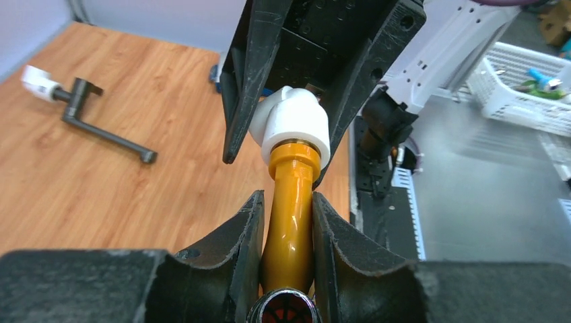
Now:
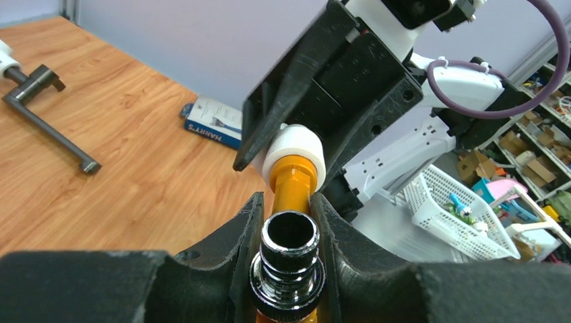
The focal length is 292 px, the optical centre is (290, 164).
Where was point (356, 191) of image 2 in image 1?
[404, 105]
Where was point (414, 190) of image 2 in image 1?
[479, 80]
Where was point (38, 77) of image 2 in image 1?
[78, 91]
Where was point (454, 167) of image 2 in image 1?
[533, 32]
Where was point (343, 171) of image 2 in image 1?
[385, 88]
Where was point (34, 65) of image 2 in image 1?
[71, 80]
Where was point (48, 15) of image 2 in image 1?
[65, 25]
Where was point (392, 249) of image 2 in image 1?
[464, 152]
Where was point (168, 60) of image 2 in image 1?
[181, 27]
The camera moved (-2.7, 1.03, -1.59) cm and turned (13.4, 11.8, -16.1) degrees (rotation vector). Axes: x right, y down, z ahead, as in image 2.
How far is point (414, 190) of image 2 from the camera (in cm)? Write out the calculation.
Same point in image 1: (479, 80)
Lens distortion: small
Corrected for the turn = (479, 80) rotated by (-13.4, -11.8, 16.1) degrees = (405, 195)
Disparity in x = 405 - 414 = -9 px, too small to triangulate
Estimated depth ≈ 86.1 cm
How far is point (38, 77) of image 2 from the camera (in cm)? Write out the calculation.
Same point in image 1: (78, 91)
Lens distortion: small
Corrected for the turn = (78, 91) rotated by (-13.4, -11.8, 16.1) degrees = (12, 82)
Disparity in x = 12 - 38 = -26 px
Pixels from centre = 12 - 290 = -278 px
Depth = (focal length * move right - pixels from centre * move ahead) / disparity = (292 * (-2.7) - (-278) * (-1.59)) / (-26) = (-788.4 - 442.02) / (-26) = -1230.42 / (-26) = 47.3 cm
